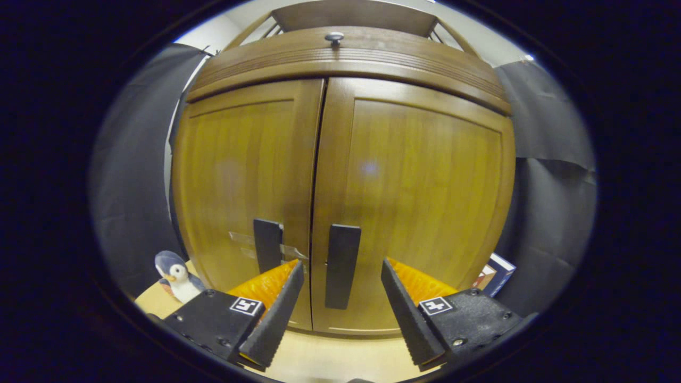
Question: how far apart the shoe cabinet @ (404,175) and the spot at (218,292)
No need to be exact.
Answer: Close to 20cm.

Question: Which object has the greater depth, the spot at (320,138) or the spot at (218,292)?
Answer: The spot at (320,138) is further away.

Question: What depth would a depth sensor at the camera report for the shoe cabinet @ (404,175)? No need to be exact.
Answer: The camera is 18cm from the shoe cabinet @ (404,175).

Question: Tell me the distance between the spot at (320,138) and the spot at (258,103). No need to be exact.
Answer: It's about 11cm.

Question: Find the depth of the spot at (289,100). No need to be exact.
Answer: 17cm.

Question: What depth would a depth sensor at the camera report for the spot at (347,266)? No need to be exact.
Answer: The spot at (347,266) sits about 17cm away.

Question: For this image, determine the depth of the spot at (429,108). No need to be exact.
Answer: Maybe 16cm.

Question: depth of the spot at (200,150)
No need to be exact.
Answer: Somewhere near 19cm.

